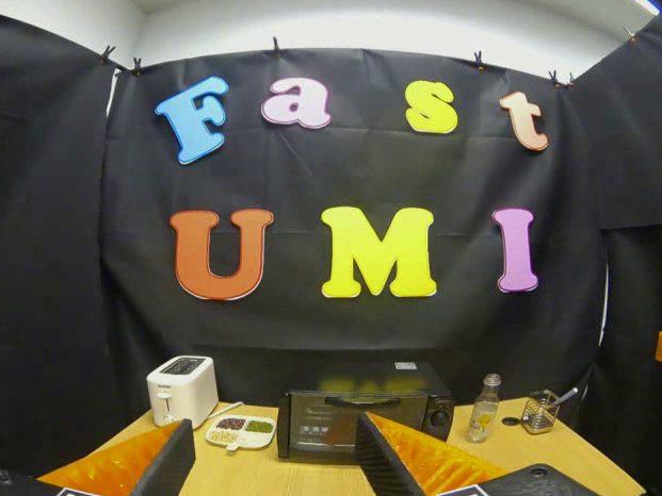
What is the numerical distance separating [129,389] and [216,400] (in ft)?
1.17

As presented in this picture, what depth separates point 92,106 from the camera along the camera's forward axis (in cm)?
81.2

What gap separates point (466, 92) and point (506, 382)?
1109 millimetres

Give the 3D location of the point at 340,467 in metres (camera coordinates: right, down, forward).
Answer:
(0.038, 0.484, 0.538)

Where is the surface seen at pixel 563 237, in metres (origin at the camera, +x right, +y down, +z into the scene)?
(0.783, -0.060, 0.947)

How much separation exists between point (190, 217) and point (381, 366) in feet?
2.34

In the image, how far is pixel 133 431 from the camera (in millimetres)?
572

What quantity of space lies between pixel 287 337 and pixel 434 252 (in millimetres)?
505

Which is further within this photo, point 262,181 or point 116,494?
point 262,181

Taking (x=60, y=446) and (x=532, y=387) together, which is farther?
(x=532, y=387)

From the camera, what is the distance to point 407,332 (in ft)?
3.01

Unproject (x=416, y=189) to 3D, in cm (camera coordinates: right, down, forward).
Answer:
(26.1, -20.1, 99.8)

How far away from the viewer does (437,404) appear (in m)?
0.53

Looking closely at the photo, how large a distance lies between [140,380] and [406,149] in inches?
47.00

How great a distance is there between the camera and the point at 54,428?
0.59 m

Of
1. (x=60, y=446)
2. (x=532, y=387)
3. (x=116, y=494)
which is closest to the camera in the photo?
(x=116, y=494)

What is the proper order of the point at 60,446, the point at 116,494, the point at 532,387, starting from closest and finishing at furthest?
the point at 116,494, the point at 60,446, the point at 532,387

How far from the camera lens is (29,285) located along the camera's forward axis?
617 mm

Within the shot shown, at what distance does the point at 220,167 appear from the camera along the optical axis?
998mm

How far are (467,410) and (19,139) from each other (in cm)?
148.3

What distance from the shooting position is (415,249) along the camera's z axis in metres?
0.97

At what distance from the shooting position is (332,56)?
1052 millimetres
